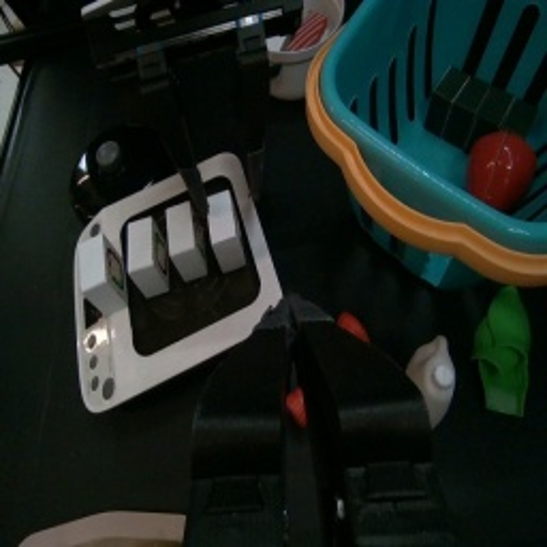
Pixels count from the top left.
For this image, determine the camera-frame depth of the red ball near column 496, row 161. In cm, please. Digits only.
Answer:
27.3
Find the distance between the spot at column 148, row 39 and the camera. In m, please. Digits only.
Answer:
0.189
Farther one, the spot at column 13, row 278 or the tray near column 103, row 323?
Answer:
spot at column 13, row 278
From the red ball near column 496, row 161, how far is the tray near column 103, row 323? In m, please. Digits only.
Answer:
0.340
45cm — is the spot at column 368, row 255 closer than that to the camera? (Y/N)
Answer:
Y
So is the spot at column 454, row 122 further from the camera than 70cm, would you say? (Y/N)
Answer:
N
